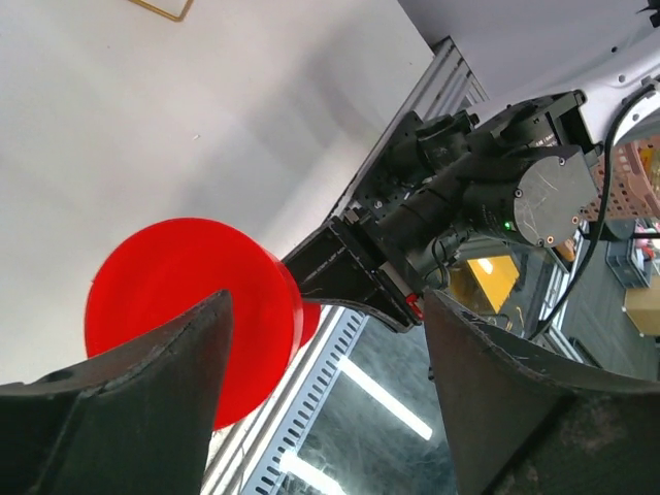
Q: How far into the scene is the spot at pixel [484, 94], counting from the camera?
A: 779 millimeters.
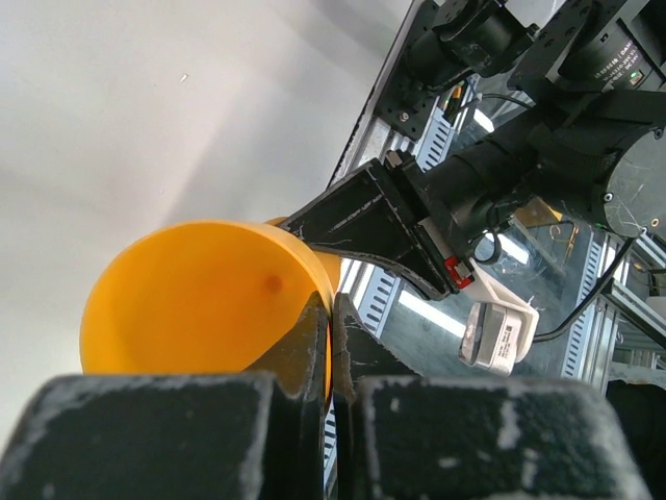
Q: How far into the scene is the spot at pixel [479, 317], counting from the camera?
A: 262 millimeters.
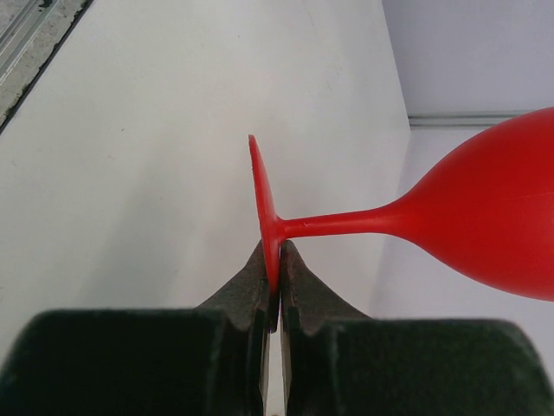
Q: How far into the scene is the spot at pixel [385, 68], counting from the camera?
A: 637 millimeters.
